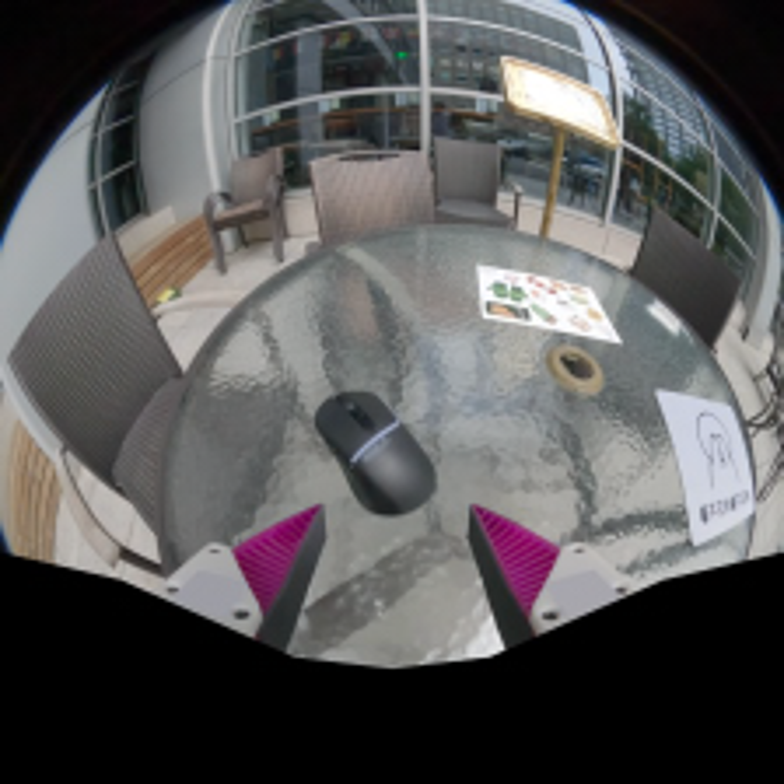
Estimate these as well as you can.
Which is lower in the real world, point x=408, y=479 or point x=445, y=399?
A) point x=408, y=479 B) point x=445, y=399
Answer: B
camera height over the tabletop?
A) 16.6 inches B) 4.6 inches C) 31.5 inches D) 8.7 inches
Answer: D
